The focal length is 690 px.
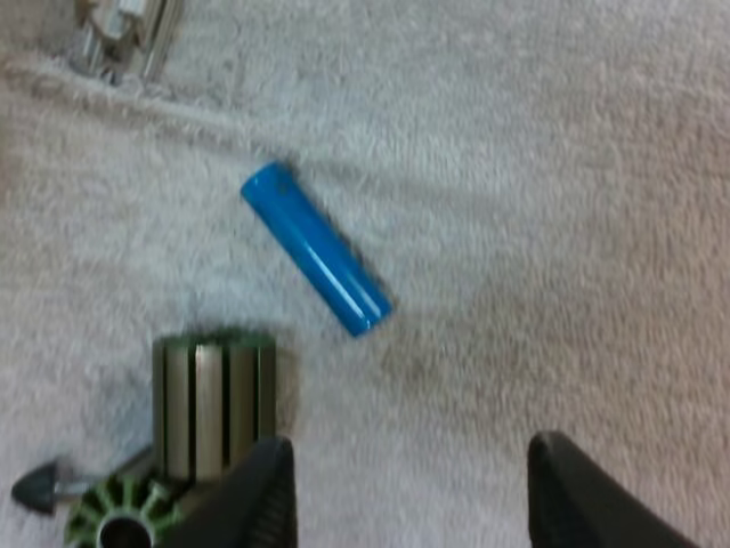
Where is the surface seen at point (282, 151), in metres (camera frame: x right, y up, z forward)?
(-0.032, 0.047, 0.246)

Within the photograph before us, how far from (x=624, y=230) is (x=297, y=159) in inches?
4.58

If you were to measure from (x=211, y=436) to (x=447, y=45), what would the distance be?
0.501 ft

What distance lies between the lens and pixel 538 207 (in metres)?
0.242

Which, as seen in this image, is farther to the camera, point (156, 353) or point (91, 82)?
point (91, 82)

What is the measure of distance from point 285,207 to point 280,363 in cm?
5.7

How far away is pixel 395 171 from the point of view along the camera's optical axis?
0.243 meters

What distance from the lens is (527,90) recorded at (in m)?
0.240

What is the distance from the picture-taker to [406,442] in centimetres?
24.9

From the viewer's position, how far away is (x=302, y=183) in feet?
0.811

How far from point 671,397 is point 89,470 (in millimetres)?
210

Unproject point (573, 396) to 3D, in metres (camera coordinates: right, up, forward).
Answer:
(0.070, -0.039, 0.244)

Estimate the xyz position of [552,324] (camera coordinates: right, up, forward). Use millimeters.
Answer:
(63, -14, 243)

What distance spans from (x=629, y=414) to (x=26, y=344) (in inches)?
8.58

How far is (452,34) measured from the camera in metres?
0.241

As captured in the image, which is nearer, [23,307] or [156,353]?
[156,353]

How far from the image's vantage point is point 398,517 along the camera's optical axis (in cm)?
25.1

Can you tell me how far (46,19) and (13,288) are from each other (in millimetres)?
98

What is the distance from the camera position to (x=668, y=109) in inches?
9.34

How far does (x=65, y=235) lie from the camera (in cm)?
25.4
